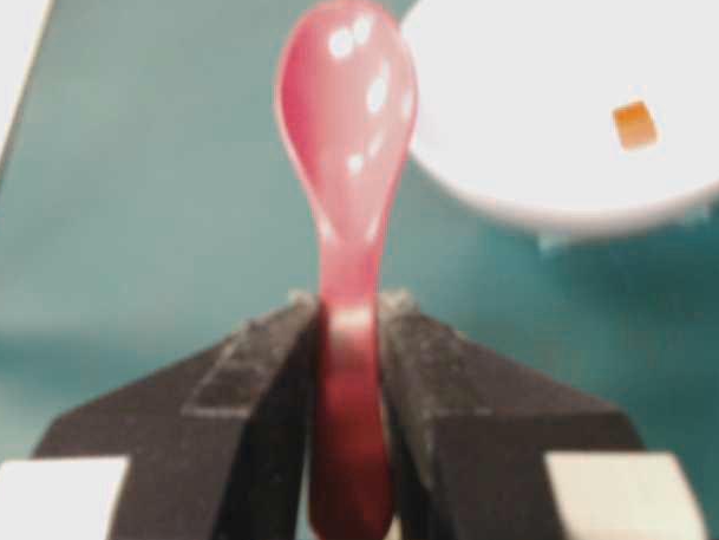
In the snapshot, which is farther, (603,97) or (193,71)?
(193,71)

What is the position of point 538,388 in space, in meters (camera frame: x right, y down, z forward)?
(0.023, 0.015, 0.098)

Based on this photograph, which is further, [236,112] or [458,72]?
[236,112]

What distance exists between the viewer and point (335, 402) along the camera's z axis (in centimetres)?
15.5

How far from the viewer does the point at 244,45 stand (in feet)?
1.563

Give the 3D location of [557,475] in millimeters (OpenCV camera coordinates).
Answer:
(20, 21, 78)

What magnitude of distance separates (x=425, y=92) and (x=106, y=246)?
0.620 ft

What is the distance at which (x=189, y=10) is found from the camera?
524 millimetres

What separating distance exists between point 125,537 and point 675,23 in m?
0.324

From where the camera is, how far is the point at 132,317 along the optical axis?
365 mm

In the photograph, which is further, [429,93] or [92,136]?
[92,136]

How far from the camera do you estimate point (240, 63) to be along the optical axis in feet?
1.529

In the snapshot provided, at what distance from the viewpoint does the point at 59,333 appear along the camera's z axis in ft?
1.224

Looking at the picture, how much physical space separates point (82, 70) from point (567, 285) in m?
0.371

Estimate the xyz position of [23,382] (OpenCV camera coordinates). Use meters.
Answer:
(-0.159, 0.053, 0.361)

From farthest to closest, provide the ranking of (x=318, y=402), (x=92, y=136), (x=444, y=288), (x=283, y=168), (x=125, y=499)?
1. (x=92, y=136)
2. (x=283, y=168)
3. (x=444, y=288)
4. (x=318, y=402)
5. (x=125, y=499)

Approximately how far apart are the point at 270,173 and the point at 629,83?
0.177m

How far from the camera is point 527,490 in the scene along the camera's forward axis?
76 mm

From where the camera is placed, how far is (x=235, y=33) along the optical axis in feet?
1.603

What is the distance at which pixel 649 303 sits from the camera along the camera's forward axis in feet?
0.944

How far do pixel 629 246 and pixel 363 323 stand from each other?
0.183 meters

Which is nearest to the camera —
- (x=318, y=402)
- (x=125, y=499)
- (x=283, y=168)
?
(x=125, y=499)

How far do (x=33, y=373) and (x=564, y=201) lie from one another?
10.17 inches
